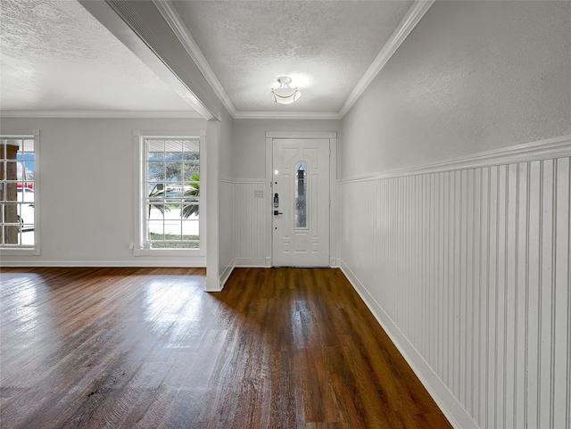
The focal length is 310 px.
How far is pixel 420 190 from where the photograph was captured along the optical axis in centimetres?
213

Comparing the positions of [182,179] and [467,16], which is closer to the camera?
[467,16]

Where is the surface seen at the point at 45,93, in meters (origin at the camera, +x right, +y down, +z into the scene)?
(-3.28, -1.65, 4.29)

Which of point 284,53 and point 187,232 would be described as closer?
point 284,53

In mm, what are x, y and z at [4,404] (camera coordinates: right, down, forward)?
(-1663, 1126, 1862)

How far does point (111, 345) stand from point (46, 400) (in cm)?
69

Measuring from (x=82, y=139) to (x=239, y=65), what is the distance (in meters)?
3.54

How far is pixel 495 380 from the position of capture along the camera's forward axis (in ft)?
4.46

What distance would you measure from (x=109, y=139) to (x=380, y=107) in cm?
445

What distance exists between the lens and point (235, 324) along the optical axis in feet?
9.80

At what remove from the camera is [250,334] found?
9.11 feet

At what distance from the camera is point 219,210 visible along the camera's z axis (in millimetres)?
4121

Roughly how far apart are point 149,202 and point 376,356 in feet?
14.6

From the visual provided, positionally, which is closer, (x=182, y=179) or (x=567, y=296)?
(x=567, y=296)

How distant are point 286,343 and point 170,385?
36.9 inches

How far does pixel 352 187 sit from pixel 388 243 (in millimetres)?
1583

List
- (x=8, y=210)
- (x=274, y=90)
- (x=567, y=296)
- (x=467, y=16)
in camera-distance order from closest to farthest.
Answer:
(x=567, y=296)
(x=467, y=16)
(x=274, y=90)
(x=8, y=210)

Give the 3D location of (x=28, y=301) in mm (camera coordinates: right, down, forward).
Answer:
(-2975, 1004, 3645)

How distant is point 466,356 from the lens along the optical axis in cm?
158

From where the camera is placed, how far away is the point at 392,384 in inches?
80.3

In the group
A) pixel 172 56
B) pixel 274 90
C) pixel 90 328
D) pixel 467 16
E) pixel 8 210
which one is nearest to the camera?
pixel 467 16

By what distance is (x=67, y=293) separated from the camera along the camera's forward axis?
3.91 meters

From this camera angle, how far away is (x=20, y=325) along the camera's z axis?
2.96 m
